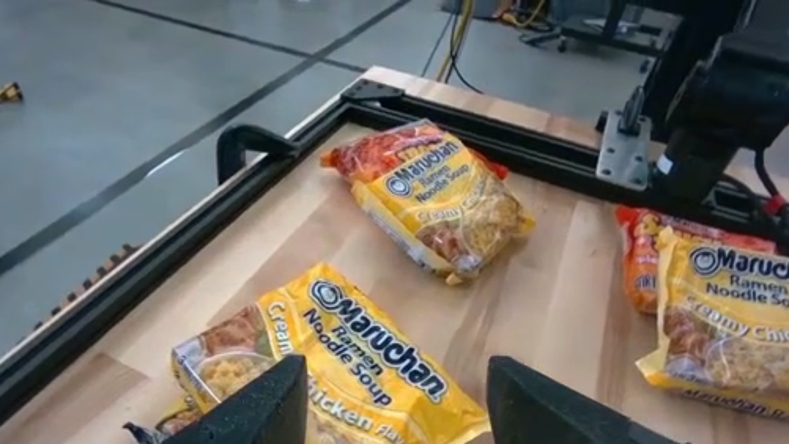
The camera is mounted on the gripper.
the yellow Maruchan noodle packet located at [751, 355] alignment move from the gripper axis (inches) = right: 10, down: 4
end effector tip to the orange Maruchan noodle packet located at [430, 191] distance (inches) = 13
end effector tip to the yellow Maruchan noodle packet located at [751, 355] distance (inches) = 13
